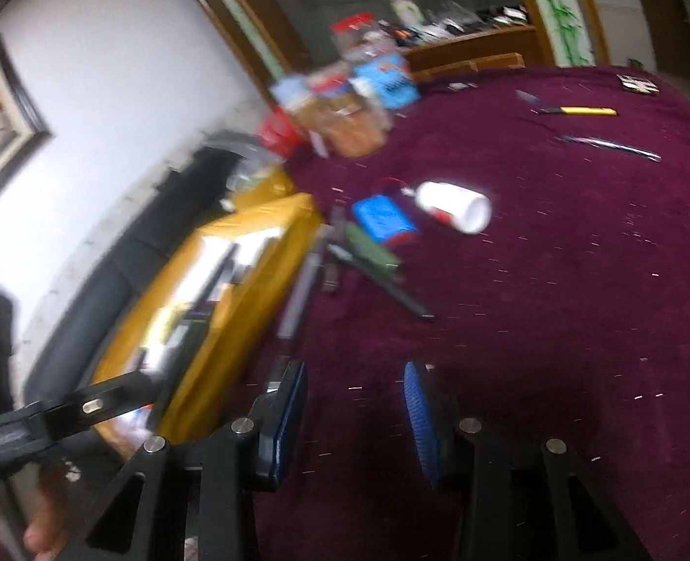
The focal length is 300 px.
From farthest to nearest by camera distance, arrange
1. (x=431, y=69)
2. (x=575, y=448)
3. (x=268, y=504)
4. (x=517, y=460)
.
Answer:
(x=431, y=69) > (x=268, y=504) > (x=575, y=448) > (x=517, y=460)

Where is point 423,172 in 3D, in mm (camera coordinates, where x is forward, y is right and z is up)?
(324, 90, 125)

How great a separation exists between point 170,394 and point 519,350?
0.28 meters

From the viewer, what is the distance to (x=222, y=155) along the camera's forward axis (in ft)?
4.38

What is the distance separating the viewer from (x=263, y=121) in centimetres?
170.6

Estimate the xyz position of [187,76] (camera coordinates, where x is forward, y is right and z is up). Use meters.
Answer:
(1.270, -0.917, 1.192)

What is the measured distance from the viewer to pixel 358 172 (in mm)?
408

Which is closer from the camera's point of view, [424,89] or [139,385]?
[139,385]

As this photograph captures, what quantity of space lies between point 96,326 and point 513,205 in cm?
134.6

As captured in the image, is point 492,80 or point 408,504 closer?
point 408,504

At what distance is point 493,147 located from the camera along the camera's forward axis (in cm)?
30.1

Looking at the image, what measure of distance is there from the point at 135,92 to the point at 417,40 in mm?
1409

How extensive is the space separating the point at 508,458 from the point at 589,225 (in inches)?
7.89

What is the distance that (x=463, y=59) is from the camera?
875 millimetres

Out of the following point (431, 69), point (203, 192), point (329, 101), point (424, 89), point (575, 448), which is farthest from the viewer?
point (203, 192)

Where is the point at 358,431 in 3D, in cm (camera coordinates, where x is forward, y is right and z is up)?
(15.7, 0.7, -8.6)

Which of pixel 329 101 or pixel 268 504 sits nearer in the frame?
pixel 268 504

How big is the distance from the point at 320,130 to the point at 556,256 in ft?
1.45

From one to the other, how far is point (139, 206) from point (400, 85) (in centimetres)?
133.0

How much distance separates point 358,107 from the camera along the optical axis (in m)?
0.40

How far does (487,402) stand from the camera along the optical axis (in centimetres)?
13.4

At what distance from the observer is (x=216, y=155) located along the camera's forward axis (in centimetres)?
132.5

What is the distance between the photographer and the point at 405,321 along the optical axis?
0.648ft
